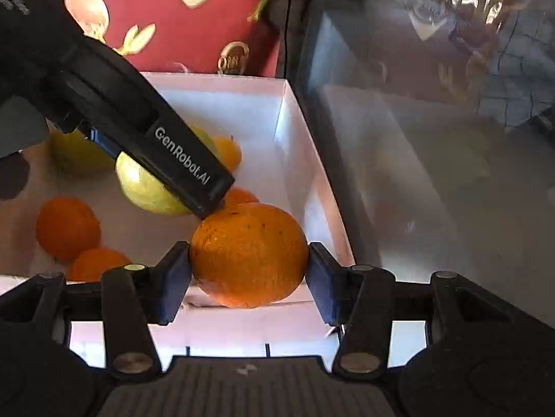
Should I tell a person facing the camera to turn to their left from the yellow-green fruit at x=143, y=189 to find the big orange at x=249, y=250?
Yes
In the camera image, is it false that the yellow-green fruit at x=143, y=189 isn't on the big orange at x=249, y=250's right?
No
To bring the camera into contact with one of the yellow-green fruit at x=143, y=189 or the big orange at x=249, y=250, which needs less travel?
The big orange
